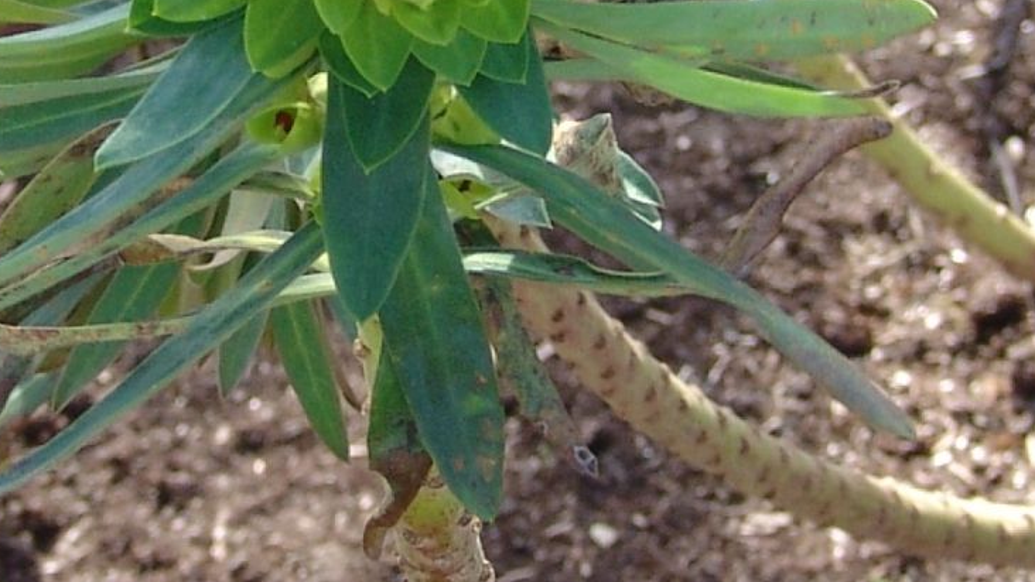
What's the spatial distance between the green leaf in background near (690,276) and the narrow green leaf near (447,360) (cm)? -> 4.5
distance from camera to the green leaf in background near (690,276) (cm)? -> 44.0
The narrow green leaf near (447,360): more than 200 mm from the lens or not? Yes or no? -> Yes
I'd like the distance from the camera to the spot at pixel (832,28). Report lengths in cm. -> 43.5
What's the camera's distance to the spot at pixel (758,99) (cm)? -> 43.9
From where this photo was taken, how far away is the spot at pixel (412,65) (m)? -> 0.441
